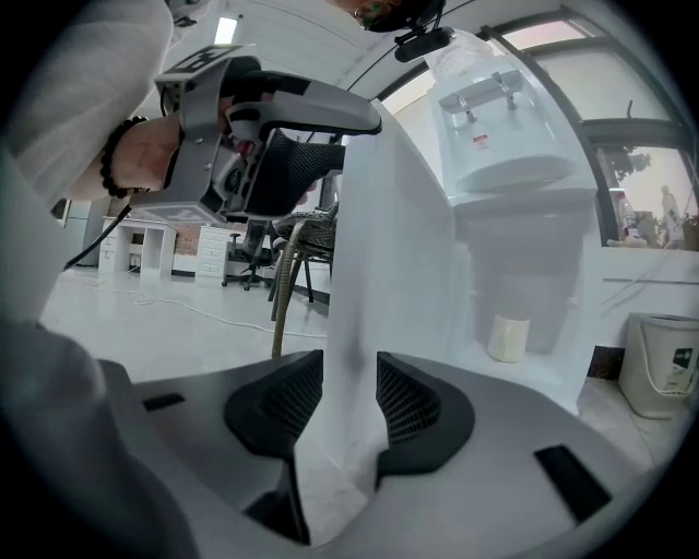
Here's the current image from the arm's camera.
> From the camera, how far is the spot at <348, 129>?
9.1 centimetres
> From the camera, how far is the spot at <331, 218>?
43.8 centimetres
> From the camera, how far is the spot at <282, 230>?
57.7 centimetres
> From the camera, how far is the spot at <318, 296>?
143.5 centimetres
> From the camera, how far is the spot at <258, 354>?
46.4 centimetres
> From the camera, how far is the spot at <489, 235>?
27.3 centimetres
